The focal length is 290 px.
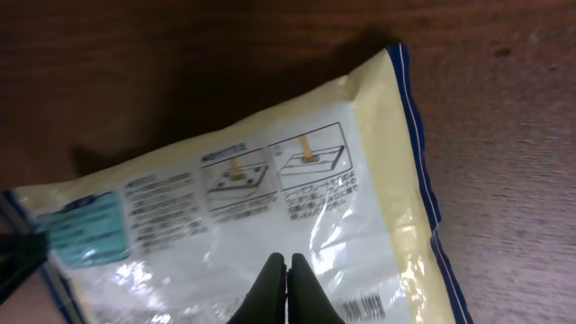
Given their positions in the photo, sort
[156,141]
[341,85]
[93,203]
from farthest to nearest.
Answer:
1. [156,141]
2. [93,203]
3. [341,85]

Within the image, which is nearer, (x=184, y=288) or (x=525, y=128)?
(x=525, y=128)

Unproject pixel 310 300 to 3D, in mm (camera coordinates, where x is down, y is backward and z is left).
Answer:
(30, -63, -6)

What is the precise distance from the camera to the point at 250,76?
0.451 feet

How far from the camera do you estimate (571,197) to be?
0.12 meters

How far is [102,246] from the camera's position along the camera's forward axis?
139 mm

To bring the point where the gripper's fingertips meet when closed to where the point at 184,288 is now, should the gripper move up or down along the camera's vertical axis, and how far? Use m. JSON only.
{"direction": "down", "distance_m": 0.027}

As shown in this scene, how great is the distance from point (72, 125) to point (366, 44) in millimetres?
172

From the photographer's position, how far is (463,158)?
4.83 inches

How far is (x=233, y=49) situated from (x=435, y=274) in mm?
134

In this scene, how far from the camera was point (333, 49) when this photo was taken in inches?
4.92

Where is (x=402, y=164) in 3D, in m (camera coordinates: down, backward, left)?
(0.001, -0.114, -0.046)

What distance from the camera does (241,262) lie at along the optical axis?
0.13 meters

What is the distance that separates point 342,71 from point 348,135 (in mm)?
33

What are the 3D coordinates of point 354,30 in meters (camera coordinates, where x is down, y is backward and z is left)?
(-0.054, -0.121, -0.029)

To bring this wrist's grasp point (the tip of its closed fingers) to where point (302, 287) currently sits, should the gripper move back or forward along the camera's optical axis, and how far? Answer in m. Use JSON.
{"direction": "back", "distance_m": 0.026}

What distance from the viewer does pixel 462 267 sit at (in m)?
0.14

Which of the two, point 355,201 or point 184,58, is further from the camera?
point 184,58

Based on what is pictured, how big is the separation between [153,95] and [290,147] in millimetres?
86

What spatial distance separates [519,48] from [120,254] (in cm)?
19.0

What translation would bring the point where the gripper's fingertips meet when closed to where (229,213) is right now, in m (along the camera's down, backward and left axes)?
(-0.012, -0.032, 0.024)

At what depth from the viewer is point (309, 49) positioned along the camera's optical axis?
12.7 cm

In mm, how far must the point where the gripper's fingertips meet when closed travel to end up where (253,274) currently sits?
46

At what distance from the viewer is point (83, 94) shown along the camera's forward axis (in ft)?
0.54

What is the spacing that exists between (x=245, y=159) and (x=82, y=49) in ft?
0.39

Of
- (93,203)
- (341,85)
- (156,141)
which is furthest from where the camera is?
(156,141)
